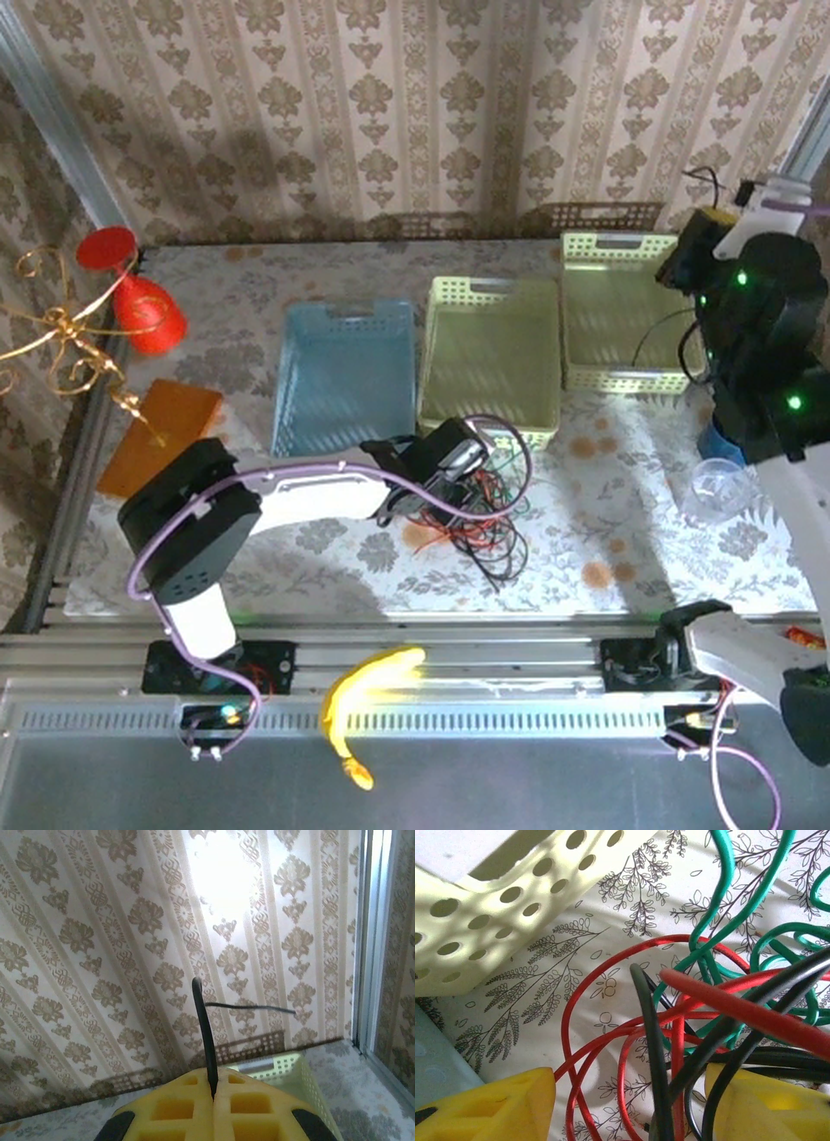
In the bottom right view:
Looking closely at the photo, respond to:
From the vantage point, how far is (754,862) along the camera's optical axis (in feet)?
0.380

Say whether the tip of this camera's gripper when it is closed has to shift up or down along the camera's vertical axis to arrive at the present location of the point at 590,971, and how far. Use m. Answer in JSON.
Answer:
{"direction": "up", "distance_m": 0.041}

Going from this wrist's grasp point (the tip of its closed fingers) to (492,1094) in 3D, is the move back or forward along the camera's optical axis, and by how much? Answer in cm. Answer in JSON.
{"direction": "back", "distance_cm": 2.2}

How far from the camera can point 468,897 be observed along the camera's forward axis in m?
0.077

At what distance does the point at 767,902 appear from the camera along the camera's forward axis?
0.375 feet

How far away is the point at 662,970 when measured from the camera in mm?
66

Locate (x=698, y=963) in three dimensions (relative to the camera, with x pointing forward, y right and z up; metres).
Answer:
(0.106, 0.031, 0.010)

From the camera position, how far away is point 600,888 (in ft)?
0.407

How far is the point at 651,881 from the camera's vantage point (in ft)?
0.398

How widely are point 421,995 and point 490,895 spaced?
54mm

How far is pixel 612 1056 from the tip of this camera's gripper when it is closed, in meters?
0.027

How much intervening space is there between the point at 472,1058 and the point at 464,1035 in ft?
0.040

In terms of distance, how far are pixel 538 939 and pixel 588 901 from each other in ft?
0.102

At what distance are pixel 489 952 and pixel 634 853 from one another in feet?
0.272

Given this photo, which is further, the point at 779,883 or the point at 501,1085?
the point at 779,883

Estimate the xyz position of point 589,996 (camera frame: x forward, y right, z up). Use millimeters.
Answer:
(122, -17, -5)

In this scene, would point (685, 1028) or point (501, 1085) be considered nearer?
point (501, 1085)

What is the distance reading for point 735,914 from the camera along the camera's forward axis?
0.379ft

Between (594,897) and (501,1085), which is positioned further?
(594,897)

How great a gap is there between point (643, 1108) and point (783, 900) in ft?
0.375

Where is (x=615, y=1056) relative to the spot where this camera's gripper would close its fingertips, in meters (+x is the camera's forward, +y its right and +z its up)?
(0.025, -0.006, 0.001)

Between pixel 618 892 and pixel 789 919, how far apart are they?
0.080 meters

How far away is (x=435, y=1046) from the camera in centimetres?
12.0

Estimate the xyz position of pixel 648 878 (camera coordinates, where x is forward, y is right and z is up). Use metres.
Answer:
(0.121, 0.012, 0.052)

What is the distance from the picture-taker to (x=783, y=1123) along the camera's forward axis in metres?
0.055
